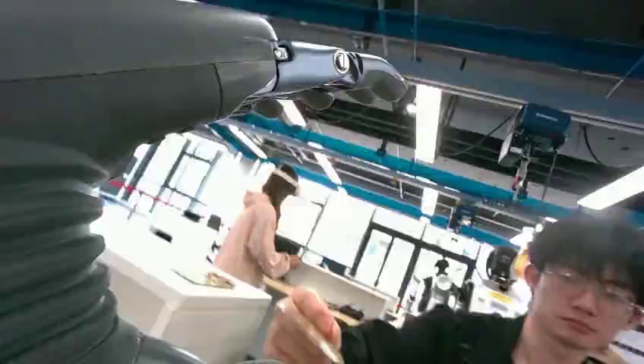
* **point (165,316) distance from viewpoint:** 31.3 centimetres.
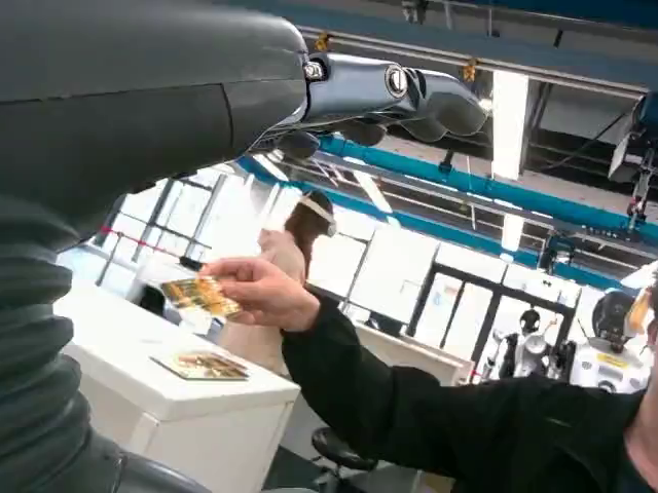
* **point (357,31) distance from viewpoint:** 316.0 centimetres.
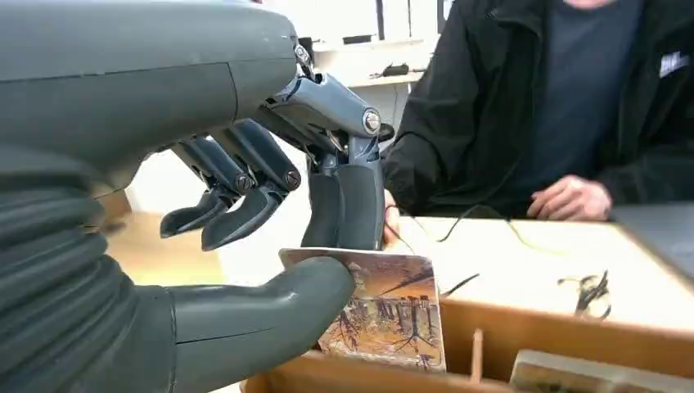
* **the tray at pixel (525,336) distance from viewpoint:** 14.5 centimetres.
